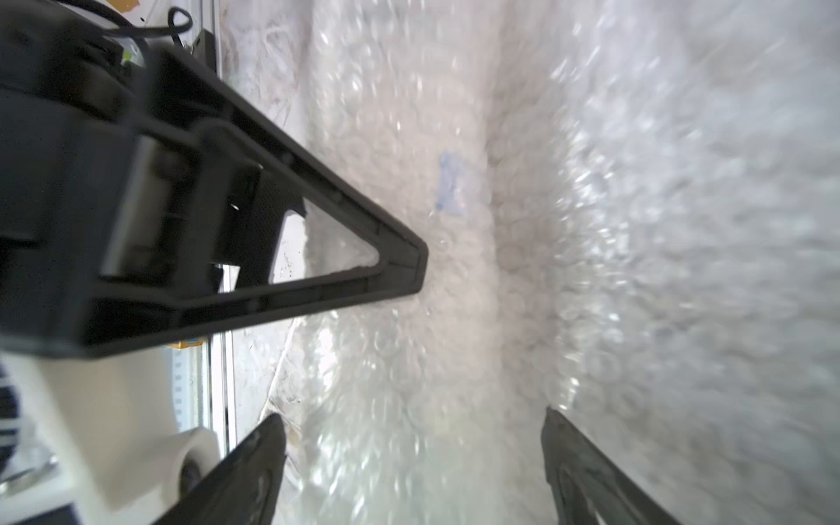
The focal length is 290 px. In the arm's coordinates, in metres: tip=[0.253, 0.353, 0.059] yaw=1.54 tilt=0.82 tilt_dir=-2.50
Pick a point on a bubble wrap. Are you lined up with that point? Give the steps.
Bubble wrap: pixel (631, 292)
Spot straight below the gripper: (472, 394)
Gap right in the picture ≈ 0.062 m
Gap up in the picture ≈ 0.042 m
Picture right, in the arm's axes = (cos(yaw), sin(yaw)) = (cos(1.54), sin(1.54)) = (0.031, 1.000)
Picture up, in the arm's axes = (-sin(yaw), cos(yaw)) = (-1.000, 0.031)
Move = gap right × picture right + gap up × picture up = 0.062 × (0.031, 1.000) + 0.042 × (-1.000, 0.031) = (-0.040, 0.063) m
New position = tip + move = (0.253, 0.353) + (-0.040, 0.063) = (0.213, 0.416) m
Length of the move = √((-0.040)² + 0.063²) = 0.075 m
Lined up (within 0.02 m)? 0.075 ≥ 0.02, so no
